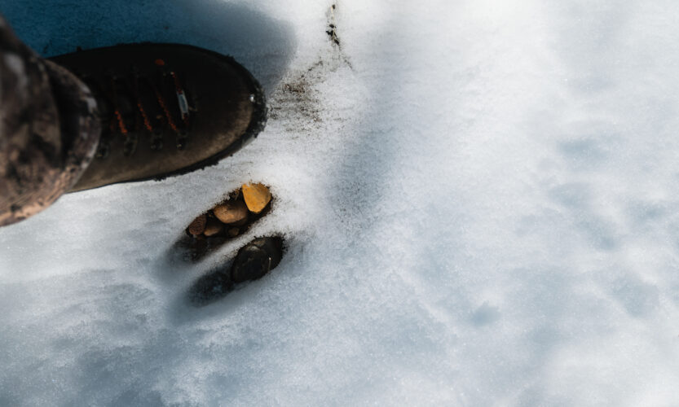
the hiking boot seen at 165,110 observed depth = 510mm.
